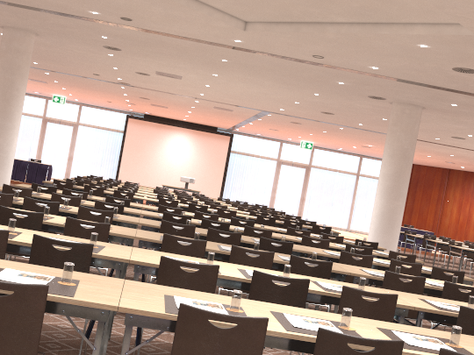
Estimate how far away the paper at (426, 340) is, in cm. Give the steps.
Edge pixels: (398, 337), (451, 347)
Real size ≈ 31.0 cm
Size in pixels = √((451 - 398)² + (347 - 337)²) = 54 px
Focal length ≈ 780 px
Distance from the camera = focal length · real size / size in pixels = 780 · 31.0 / 54 = 447.8 cm
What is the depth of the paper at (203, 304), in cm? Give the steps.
Edge pixels: (174, 302), (227, 311)
Real size ≈ 30.1 cm
Size in pixels = √((227 - 174)² + (311 - 302)²) = 54 px
Distance from the camera = focal length · real size / size in pixels = 780 · 30.1 / 54 = 434.8 cm
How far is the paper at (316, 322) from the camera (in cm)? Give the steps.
Edge pixels: (287, 320), (340, 329)
Real size ≈ 30.1 cm
Size in pixels = √((340 - 287)² + (329 - 320)²) = 54 px
Distance from the camera = focal length · real size / size in pixels = 780 · 30.1 / 54 = 434.8 cm
